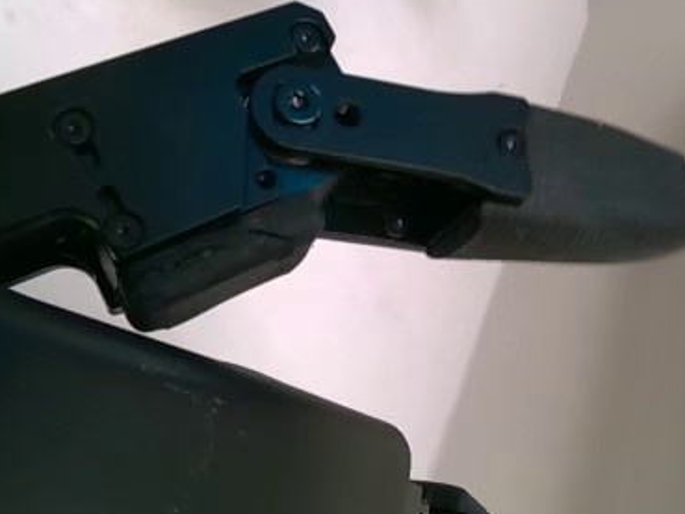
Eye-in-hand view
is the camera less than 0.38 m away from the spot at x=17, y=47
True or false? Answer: True.
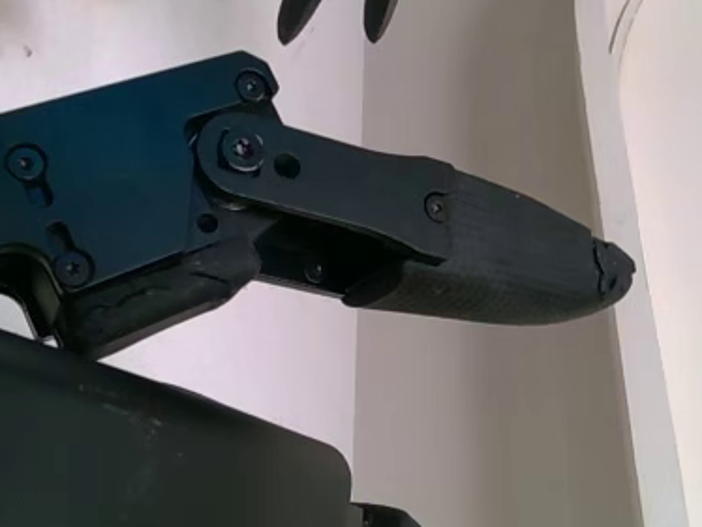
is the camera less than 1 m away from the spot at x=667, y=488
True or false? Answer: True.
